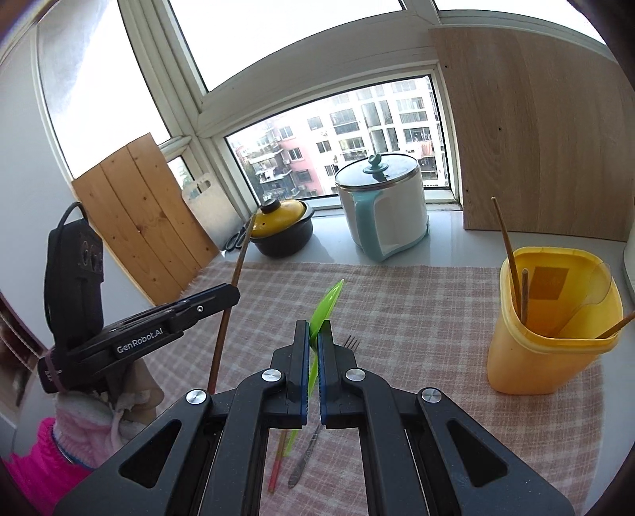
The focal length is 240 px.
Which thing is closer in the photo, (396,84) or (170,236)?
(396,84)

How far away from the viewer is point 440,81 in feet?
1.072

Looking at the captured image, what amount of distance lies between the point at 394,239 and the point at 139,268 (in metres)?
0.608

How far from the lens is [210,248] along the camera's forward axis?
71.4cm

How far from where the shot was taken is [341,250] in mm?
525

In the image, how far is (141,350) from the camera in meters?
0.110

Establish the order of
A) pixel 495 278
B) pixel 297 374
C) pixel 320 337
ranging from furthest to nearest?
1. pixel 495 278
2. pixel 320 337
3. pixel 297 374

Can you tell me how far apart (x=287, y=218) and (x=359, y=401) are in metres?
0.494

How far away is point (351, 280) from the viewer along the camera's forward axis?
1.438 ft

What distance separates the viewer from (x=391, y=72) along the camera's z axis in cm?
36.1

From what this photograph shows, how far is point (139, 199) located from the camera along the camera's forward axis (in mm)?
504

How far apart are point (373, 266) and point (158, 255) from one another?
1.781 feet

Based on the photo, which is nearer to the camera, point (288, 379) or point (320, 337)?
point (288, 379)

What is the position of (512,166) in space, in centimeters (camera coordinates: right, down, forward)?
(36.6, -17.9, 30.7)

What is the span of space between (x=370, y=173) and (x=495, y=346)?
0.347m

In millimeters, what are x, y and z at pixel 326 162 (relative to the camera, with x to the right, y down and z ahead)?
(38, -282, 635)

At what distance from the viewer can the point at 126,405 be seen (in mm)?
114

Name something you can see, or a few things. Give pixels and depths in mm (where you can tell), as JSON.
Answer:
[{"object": "cup", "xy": [551, 325]}, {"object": "chopstick", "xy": [277, 460], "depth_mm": 232}, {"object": "metal fork", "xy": [307, 456], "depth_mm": 229}, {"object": "green plastic spoon", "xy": [327, 303]}]
